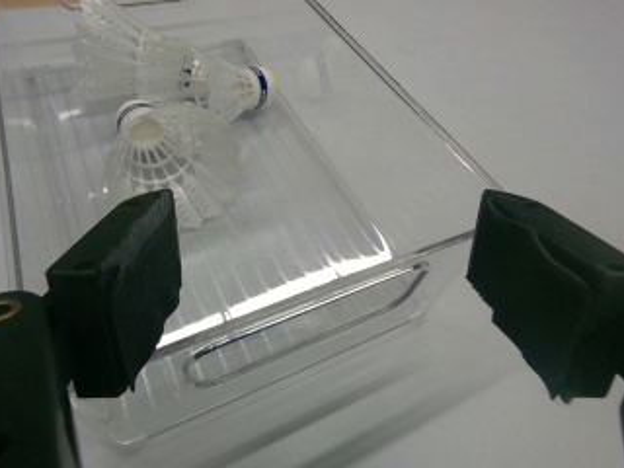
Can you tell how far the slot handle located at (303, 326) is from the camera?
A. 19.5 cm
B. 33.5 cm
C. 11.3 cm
A.
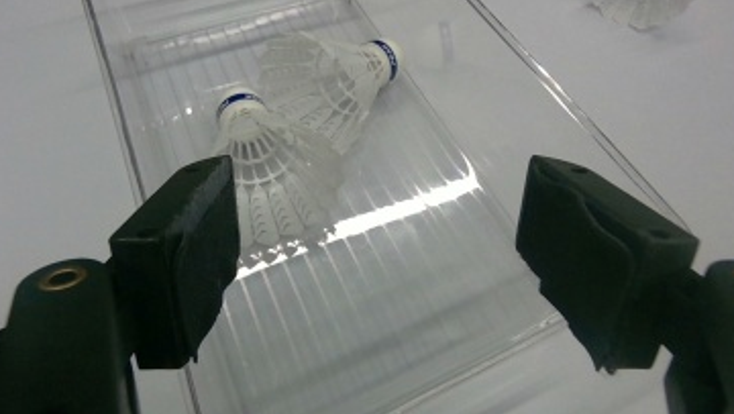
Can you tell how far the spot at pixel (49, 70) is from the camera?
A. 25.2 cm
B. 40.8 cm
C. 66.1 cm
A.
